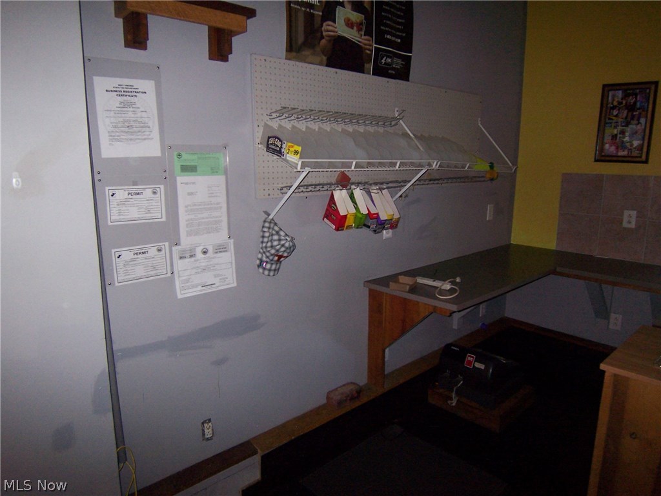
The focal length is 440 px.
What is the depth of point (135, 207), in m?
1.69
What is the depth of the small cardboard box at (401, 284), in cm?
244.2
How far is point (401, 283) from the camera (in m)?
2.42
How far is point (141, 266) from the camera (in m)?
1.74
